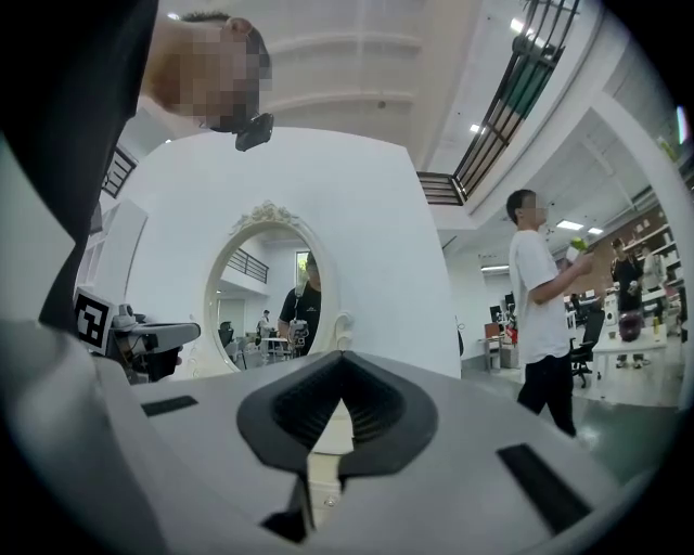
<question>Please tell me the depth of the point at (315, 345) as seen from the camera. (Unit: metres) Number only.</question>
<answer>0.454</answer>
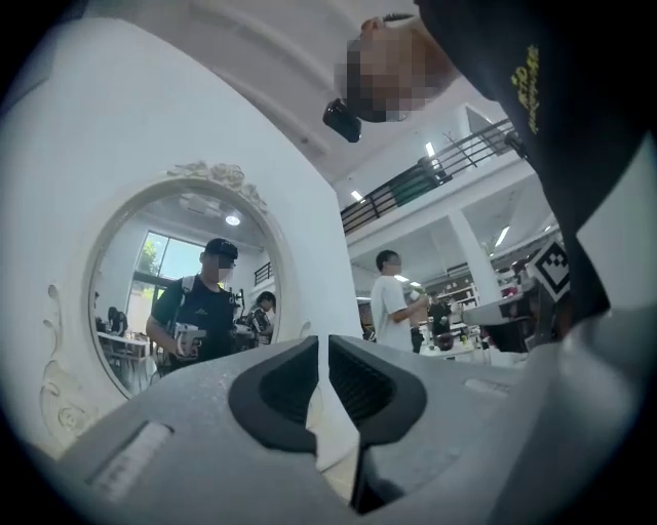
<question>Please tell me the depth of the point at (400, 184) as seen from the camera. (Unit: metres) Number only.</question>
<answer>2.795</answer>
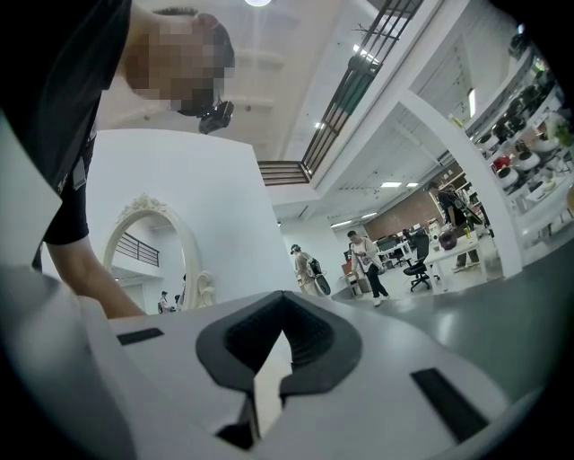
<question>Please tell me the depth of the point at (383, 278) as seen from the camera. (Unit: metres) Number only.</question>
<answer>3.845</answer>
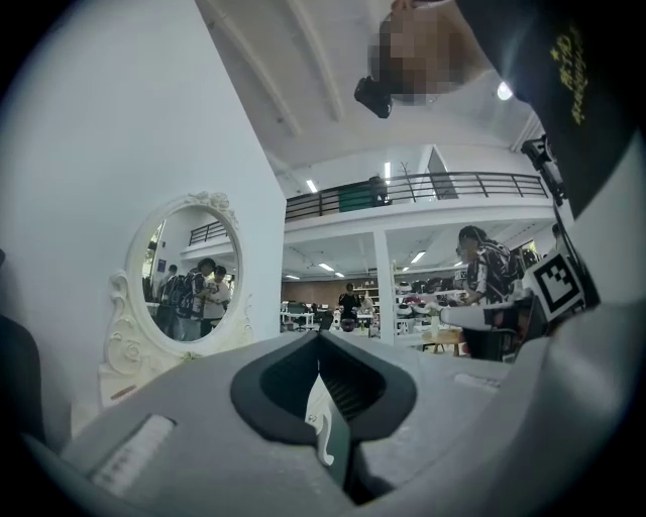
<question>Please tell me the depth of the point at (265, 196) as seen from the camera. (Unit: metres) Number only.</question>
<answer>1.038</answer>
